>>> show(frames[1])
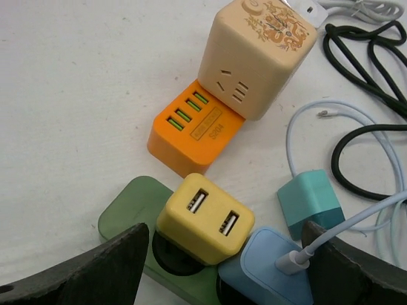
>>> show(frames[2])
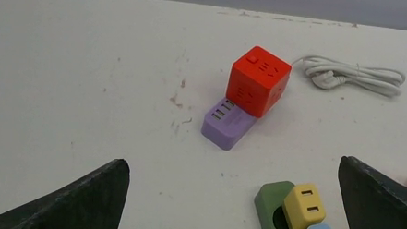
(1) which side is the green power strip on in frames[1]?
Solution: Left
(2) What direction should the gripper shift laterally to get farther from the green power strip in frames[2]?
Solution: Left
